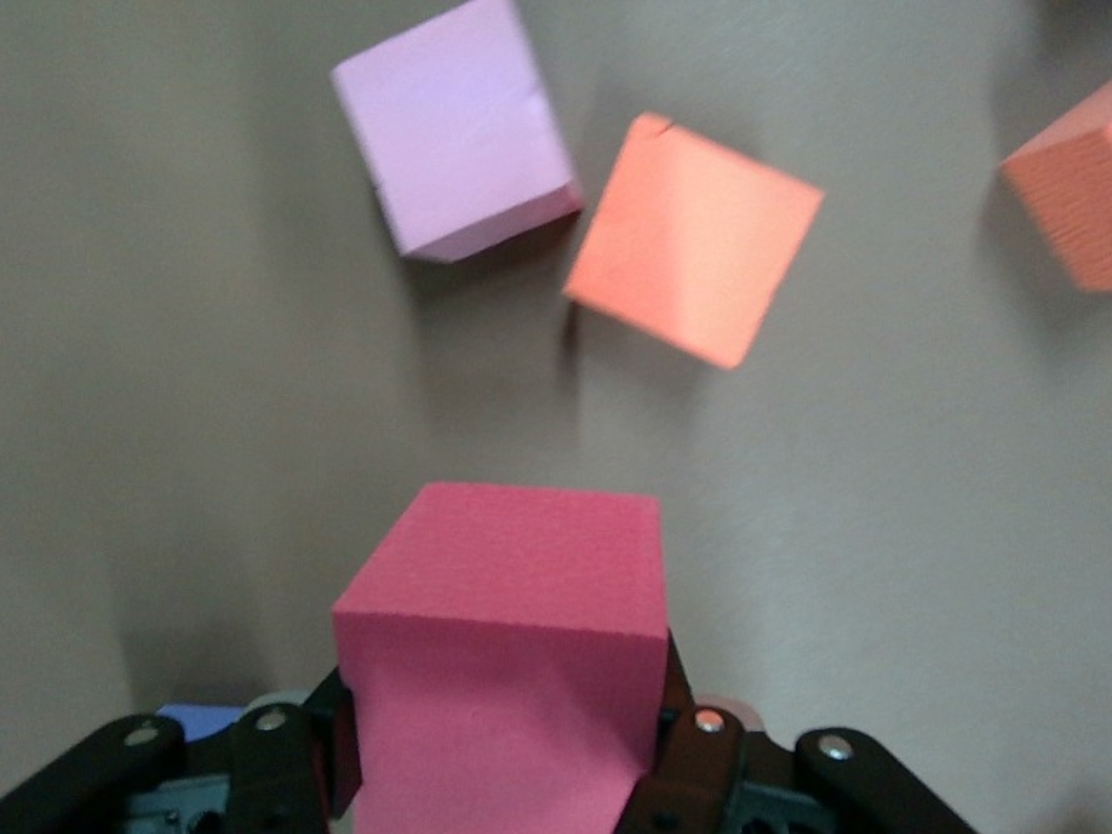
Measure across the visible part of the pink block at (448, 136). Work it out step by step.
True span ≈ 6.0 cm
Edge pixels: (368, 167), (547, 98)
Span in the image = sqrt((547 - 368)^2 + (167 - 98)^2) = 192 px
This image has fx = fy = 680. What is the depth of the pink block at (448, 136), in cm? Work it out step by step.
Depth = focal length * true span / span in the image = 680 * 6.0 / 192 = 21.2 cm
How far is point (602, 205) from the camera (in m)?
0.211
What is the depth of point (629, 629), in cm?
11.4
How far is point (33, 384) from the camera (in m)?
0.305
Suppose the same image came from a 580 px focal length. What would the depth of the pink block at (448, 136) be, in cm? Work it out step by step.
Depth = focal length * true span / span in the image = 580 * 6.0 / 192 = 18.1 cm
